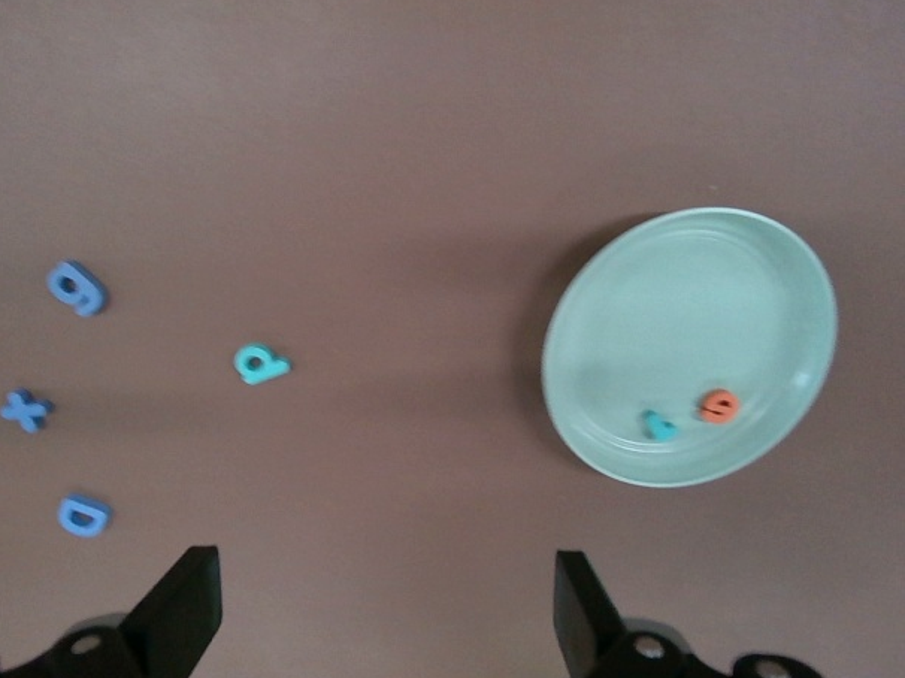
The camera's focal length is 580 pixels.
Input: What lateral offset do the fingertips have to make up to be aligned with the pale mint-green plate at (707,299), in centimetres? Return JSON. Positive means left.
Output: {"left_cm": -20.1}
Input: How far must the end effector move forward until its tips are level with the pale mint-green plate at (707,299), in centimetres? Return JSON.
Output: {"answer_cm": 23.6}
